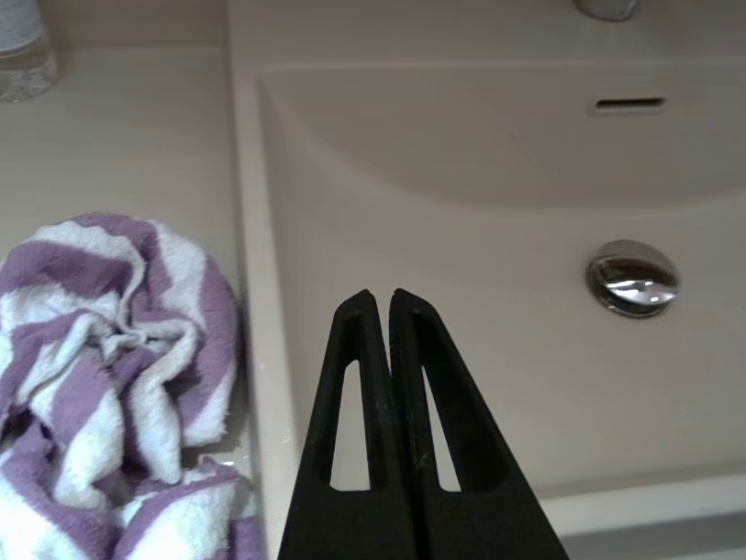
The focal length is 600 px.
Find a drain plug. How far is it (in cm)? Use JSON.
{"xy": [633, 280], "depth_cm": 44.2}
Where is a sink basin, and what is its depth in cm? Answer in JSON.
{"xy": [694, 130], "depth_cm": 47.4}
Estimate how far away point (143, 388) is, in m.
0.262
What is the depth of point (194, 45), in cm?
50.8
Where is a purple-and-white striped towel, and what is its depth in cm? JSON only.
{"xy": [86, 542], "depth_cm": 21.5}
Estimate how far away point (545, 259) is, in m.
0.458
